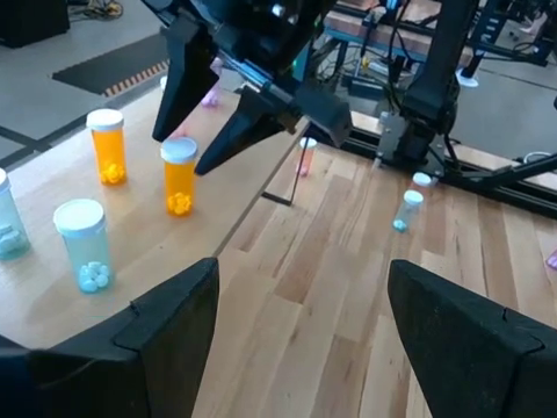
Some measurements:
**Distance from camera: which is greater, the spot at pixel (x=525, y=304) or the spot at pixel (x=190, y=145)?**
The spot at pixel (x=525, y=304)

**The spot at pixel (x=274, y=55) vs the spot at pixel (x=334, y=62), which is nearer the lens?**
The spot at pixel (x=274, y=55)

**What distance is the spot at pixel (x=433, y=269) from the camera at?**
52.5 cm

